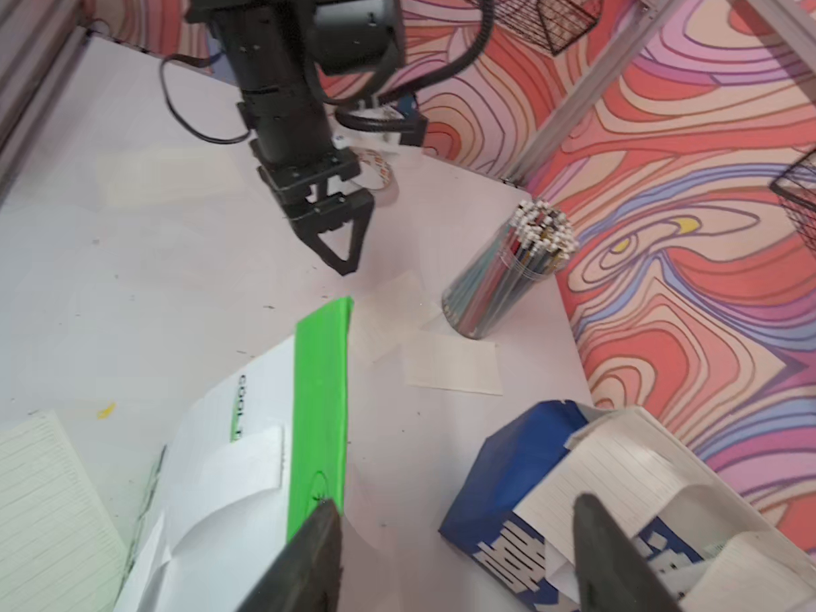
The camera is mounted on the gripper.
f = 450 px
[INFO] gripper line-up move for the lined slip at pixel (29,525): 30.1 cm to the left / 20.3 cm down
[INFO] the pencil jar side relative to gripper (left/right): right
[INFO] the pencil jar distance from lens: 49.7 cm
